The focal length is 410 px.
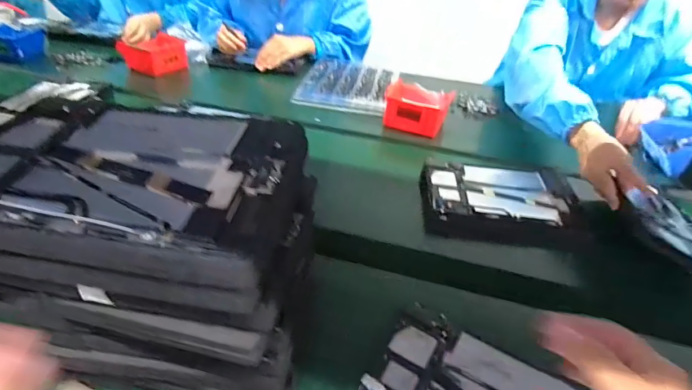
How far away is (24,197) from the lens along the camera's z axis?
25.8 cm

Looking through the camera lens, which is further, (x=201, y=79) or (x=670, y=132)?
(x=201, y=79)

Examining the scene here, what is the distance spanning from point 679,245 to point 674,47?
655mm

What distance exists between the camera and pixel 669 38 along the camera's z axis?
0.984 metres

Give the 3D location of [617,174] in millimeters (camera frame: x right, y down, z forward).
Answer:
(410, -30, 650)

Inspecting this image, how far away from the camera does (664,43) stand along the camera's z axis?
98.7 cm

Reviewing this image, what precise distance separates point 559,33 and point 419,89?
31.0 cm

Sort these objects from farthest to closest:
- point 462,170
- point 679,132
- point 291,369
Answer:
point 679,132 > point 462,170 > point 291,369

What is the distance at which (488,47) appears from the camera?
188.6 centimetres

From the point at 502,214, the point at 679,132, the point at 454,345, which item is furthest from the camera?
the point at 679,132

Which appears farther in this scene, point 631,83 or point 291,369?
point 631,83

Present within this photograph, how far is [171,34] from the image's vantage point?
1082 millimetres

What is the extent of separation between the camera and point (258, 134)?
32.3cm

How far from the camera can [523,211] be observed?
64.7cm

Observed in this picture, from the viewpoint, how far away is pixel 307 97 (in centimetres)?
95.1

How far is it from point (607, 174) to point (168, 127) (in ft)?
2.059

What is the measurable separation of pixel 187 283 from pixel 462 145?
0.984 m

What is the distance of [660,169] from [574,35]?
1.164ft

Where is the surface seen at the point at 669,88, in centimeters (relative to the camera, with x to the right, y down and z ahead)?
(70.4, -23.1, 94.8)

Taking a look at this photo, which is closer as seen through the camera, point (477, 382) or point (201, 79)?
point (477, 382)

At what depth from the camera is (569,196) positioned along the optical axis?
27.10 inches

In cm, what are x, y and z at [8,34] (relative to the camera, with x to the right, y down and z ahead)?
(-83.3, -39.6, 96.9)

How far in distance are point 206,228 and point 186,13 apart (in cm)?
124.7
